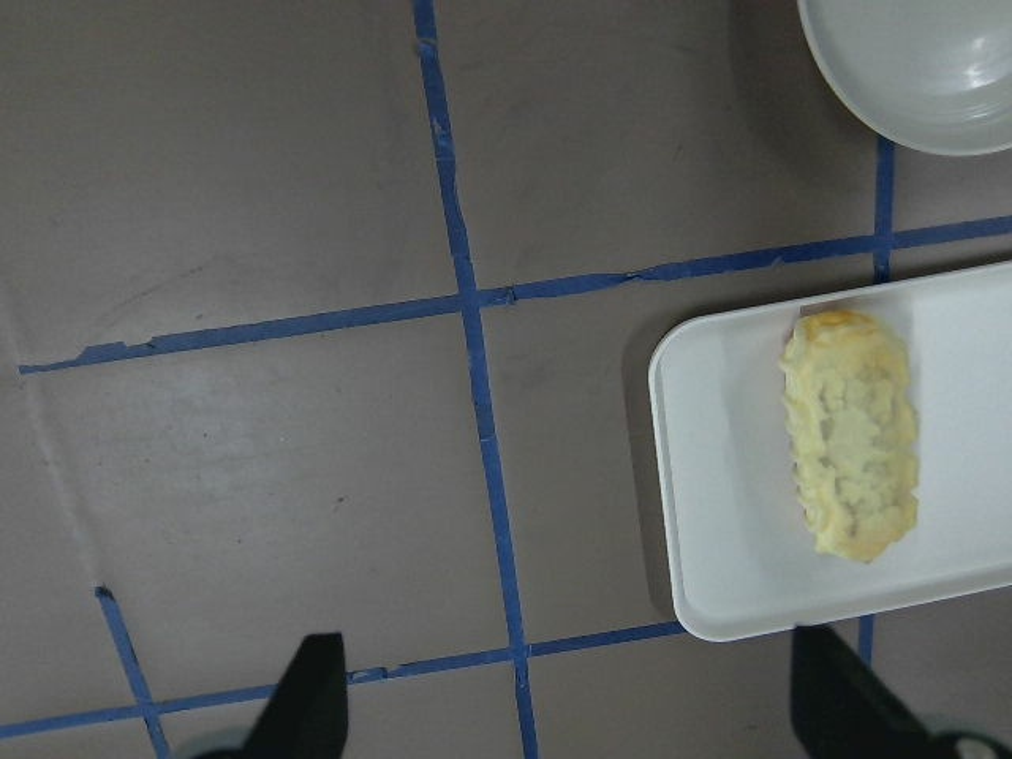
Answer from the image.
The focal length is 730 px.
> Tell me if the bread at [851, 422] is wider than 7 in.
No.
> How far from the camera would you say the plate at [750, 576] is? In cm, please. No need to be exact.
48
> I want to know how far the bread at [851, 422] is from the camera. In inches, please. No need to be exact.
16
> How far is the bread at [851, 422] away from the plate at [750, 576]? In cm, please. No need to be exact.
13
